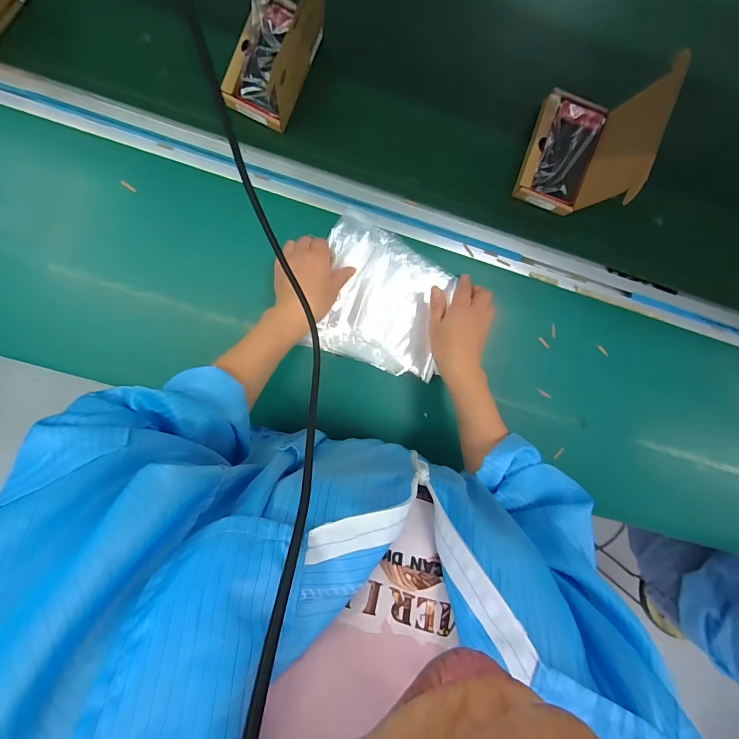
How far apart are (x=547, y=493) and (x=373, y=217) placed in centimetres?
39.0

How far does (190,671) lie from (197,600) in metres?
0.025

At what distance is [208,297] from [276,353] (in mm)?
219

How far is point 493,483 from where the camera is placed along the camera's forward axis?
1.186 ft

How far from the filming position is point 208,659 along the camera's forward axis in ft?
0.463

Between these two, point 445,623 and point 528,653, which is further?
point 445,623

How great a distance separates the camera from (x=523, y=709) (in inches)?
3.12

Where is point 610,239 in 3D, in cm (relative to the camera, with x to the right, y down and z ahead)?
(59.7, -32.2, 93.1)

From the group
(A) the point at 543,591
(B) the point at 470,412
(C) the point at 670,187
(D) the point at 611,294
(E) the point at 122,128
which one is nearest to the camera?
(A) the point at 543,591

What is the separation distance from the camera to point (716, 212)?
2.578 ft

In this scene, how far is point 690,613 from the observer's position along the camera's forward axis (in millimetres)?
871

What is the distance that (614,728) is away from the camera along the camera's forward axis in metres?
0.163

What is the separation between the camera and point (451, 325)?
1.438ft

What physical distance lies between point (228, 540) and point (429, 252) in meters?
0.443

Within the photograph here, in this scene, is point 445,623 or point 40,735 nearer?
point 40,735

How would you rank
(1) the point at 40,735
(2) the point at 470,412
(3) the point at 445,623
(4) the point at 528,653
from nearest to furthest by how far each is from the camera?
(1) the point at 40,735
(4) the point at 528,653
(3) the point at 445,623
(2) the point at 470,412

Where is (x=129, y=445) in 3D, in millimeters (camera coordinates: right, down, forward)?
(-146, 47, 229)

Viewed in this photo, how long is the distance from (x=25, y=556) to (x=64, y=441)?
8.4 cm

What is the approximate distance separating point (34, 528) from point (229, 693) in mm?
122

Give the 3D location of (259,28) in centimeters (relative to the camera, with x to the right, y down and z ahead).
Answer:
(-13.1, -40.5, 44.6)

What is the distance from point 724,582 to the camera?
31.87 inches

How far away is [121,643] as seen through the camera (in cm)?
14.4

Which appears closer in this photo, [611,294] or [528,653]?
[528,653]
